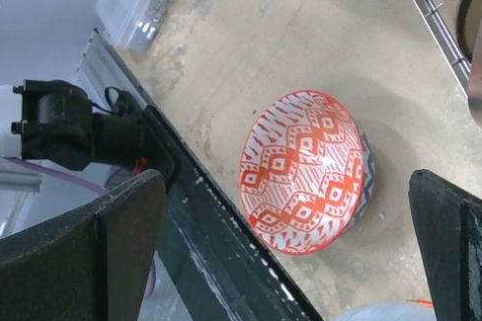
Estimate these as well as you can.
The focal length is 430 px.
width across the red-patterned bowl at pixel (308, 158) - 10.9 centimeters.
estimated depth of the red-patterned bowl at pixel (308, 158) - 35.9 centimeters.
